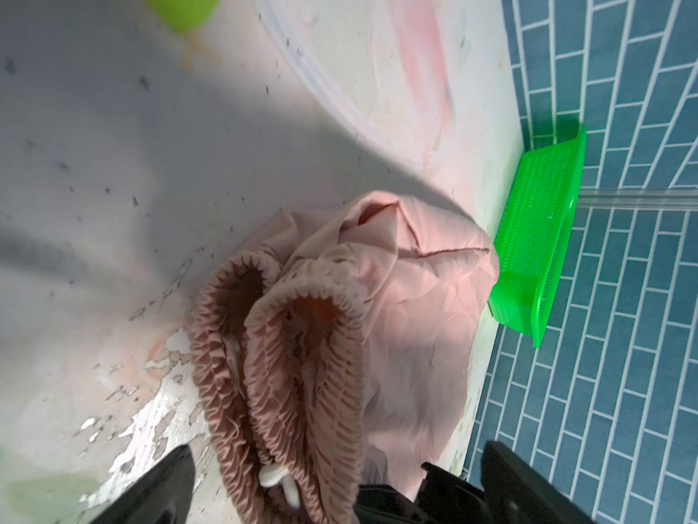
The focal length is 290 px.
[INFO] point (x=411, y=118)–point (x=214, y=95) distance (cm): 20.0
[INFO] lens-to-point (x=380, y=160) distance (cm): 25.9
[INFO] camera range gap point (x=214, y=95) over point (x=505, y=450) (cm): 5.9
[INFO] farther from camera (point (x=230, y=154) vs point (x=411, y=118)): point (x=411, y=118)
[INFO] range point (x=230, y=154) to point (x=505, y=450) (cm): 16.3
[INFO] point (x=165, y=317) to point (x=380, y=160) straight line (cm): 19.7
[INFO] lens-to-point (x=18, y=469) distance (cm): 10.2
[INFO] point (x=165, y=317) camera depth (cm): 13.8
